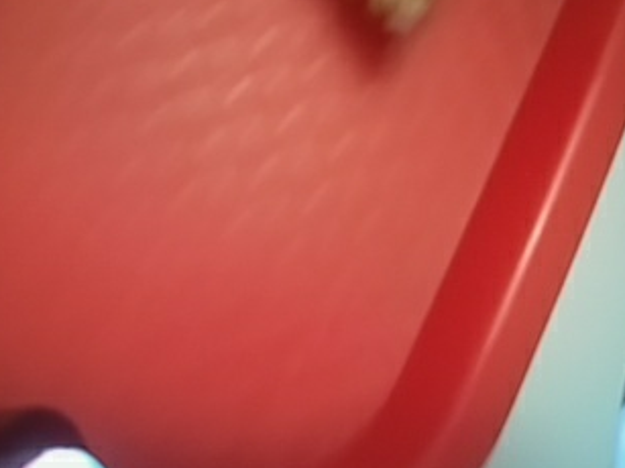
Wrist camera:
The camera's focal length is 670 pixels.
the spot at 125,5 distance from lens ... 12.8 cm
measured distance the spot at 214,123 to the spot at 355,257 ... 3.7 cm
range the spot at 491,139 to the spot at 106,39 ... 7.8 cm
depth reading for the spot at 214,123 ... 12.9 cm
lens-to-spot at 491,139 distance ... 13.6 cm
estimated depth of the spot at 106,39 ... 12.8 cm
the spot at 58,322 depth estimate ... 12.5 cm
